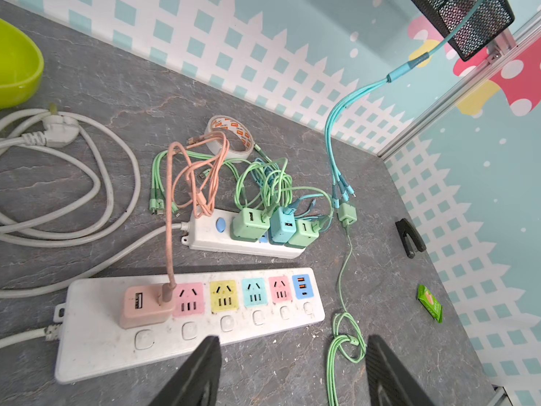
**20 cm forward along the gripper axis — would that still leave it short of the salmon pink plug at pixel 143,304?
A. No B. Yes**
A. No

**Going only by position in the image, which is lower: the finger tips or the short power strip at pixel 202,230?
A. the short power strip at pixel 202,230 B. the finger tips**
B. the finger tips

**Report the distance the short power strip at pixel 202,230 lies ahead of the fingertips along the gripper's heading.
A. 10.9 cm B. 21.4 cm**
B. 21.4 cm

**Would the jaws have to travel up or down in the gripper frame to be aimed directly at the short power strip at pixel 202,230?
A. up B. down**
B. down

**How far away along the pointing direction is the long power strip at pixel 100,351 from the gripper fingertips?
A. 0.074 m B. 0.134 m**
A. 0.074 m

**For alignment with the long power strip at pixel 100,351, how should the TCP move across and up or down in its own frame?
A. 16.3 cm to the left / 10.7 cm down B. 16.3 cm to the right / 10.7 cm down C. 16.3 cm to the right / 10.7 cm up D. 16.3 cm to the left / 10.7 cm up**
A. 16.3 cm to the left / 10.7 cm down

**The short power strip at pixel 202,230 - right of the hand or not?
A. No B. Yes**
A. No

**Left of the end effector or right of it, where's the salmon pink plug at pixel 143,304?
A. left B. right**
A. left

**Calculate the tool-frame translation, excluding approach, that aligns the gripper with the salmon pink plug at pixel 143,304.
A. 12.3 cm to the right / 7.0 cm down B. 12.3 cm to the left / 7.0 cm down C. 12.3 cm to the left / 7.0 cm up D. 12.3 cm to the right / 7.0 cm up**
B. 12.3 cm to the left / 7.0 cm down

